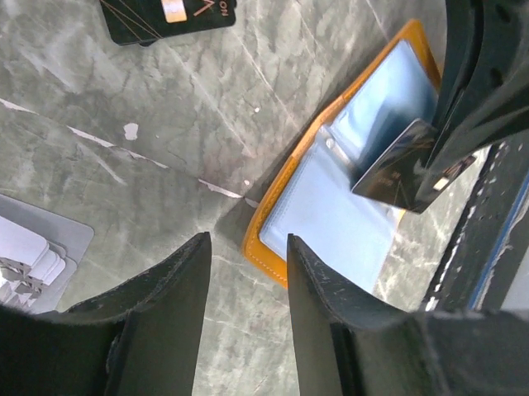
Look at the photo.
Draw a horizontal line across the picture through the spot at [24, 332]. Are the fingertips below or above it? In the picture, the fingertips are above the spot at [24, 332].
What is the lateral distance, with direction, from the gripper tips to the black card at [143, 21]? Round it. Just about 4 cm left.
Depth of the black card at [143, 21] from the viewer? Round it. Looks like 14 cm.
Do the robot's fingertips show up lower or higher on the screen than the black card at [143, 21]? The robot's fingertips are lower in the 2D image.
